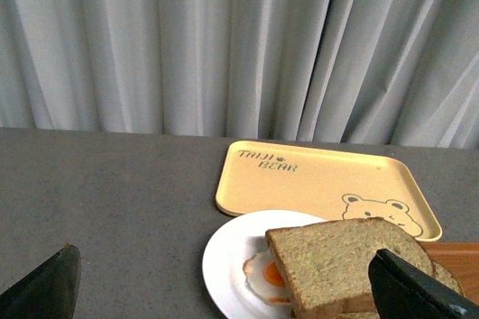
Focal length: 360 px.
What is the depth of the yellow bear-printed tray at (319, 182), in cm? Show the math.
Real size ≈ 31.2 cm
Edge pixels: (222, 174), (427, 202)
Size in pixels = sqrt((427 - 222)^2 + (202 - 174)^2) = 207 px
Distance = focal length * real size / size in pixels = 360 * 31.2 / 207 = 54.3 cm
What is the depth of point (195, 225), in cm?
49.3
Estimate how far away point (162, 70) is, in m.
0.66
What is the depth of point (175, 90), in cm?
66.6
